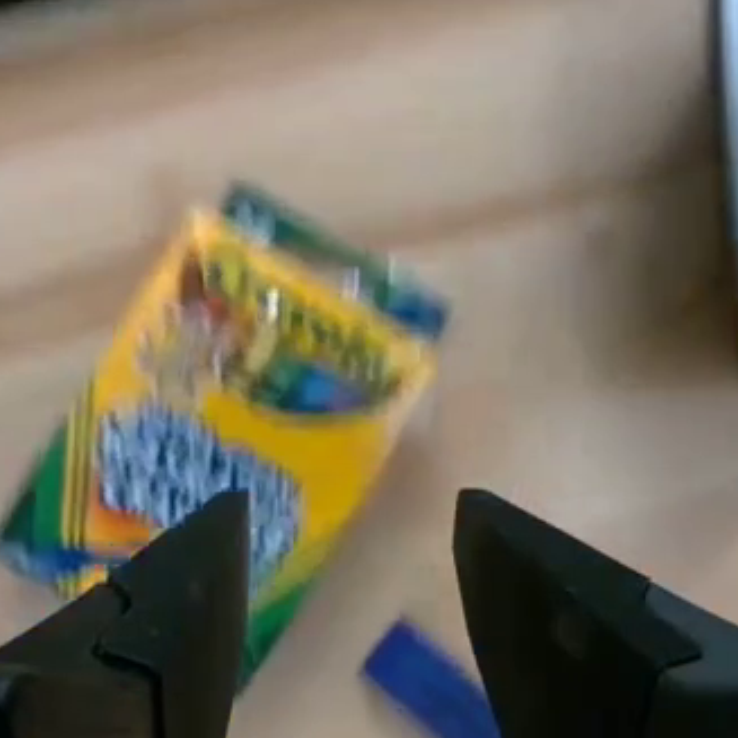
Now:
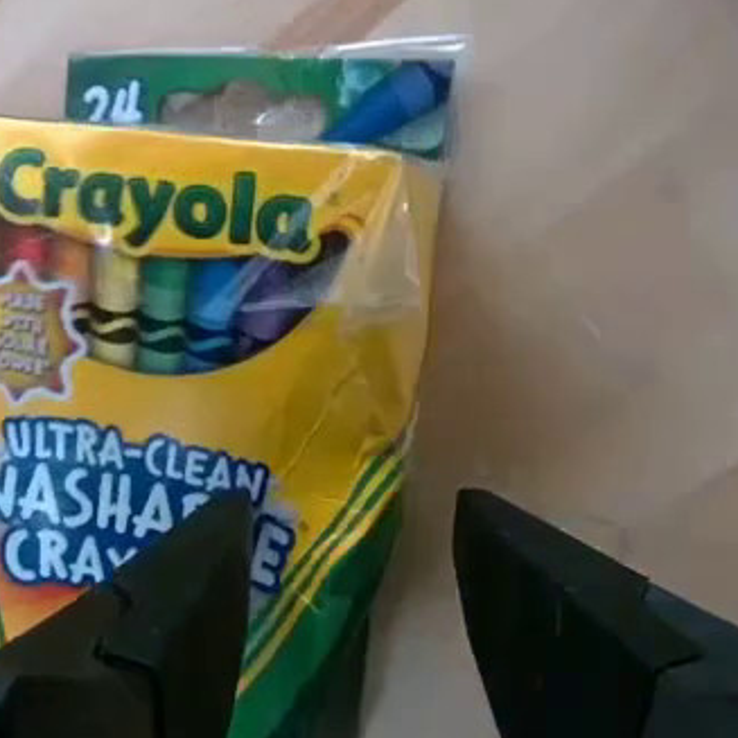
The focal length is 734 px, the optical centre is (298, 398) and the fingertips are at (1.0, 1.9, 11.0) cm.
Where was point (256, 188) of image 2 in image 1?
[357, 336]
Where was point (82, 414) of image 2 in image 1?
[198, 412]
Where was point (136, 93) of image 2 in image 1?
[270, 222]
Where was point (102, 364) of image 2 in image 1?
[227, 388]
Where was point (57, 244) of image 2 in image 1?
[232, 308]
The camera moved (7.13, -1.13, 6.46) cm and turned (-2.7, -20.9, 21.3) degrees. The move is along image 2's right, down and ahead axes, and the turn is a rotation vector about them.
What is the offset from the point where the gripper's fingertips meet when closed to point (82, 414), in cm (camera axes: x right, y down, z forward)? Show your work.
Same point in image 1: (198, 412)
Lens distortion: small
Corrected for the turn = (198, 412) rotated by (2.7, 20.9, -21.3) degrees = (469, 363)
Parallax in x = 469 - 82 = 387 px
Pixels from centre = 469 - 298 = 171 px
Depth = (focal length * move right - pixels from centre * move ahead) / parallax = (734 * 7.13 - 171 * 6.46) / 387 = (5233.42 - 1104.66) / 387 = 4128.76 / 387 = 10.7 cm
Right of the camera = (x - centre x) * depth / focal length = (82 - 298) * 10.7 / 734 = -3.1 cm
Down from the camera = (y - centre y) * depth / focal length = (414 - 398) * 10.7 / 734 = 0.2 cm
Offset = (right, down, depth) - fingertips = (-3.1, 0.2, 10.7) - (1.0, 1.9, 11.0) = (-4.1, -1.7, -0.3) cm
If I closed now, would that point be between the fingertips? maybe
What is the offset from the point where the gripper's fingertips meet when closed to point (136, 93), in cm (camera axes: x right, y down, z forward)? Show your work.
Same point in image 1: (270, 222)
Lens distortion: small
Corrected for the turn = (270, 222) rotated by (2.7, 20.9, -21.3) degrees = (467, 150)
Parallax in x = 467 - 136 = 331 px
Pixels from centre = 467 - 298 = 169 px
Depth = (focal length * move right - pixels from centre * move ahead) / parallax = (734 * 7.13 - 169 * 6.46) / 331 = (5233.42 - 1091.74) / 331 = 4141.68 / 331 = 12.5 cm
Right of the camera = (x - centre x) * depth / focal length = (136 - 298) * 12.5 / 734 = -2.8 cm
Down from the camera = (y - centre y) * depth / focal length = (93 - 398) * 12.5 / 734 = -5.2 cm
Offset = (right, down, depth) - fingertips = (-2.8, -5.2, 12.5) - (1.0, 1.9, 11.0) = (-3.8, -7.1, 1.5) cm
If I closed now, would that point be between the fingertips? no
